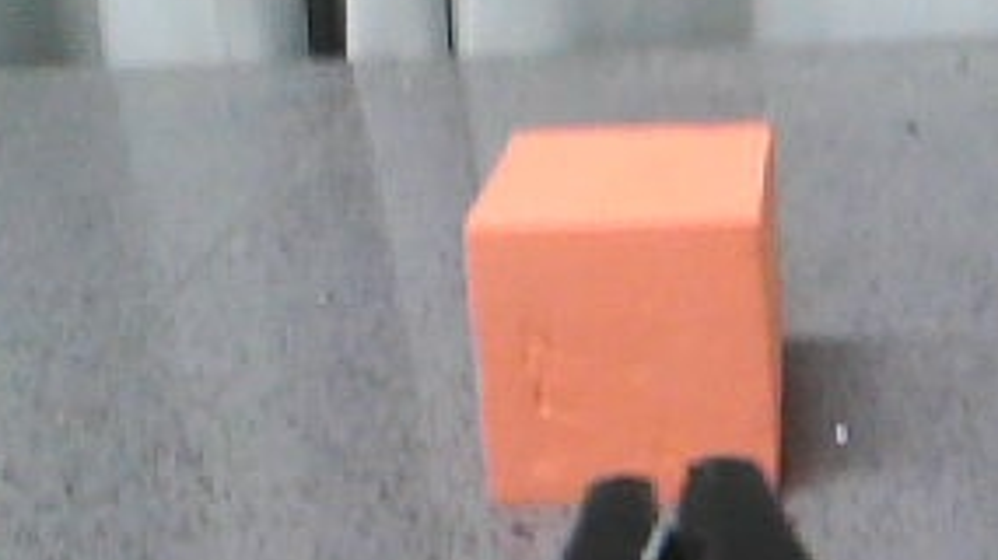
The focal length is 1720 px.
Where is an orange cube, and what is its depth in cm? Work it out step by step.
Pixel: (621, 239)
Edges: (473, 318), (777, 308)
Apparent span = sqrt((777 - 473)^2 + (318 - 308)^2) = 304 px
Real span ≈ 6.1 cm
Distance = focal length * real span / apparent span = 1720 * 6.1 / 304 = 34.5 cm
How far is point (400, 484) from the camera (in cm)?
36.9
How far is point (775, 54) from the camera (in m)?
0.673
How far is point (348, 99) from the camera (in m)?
0.648
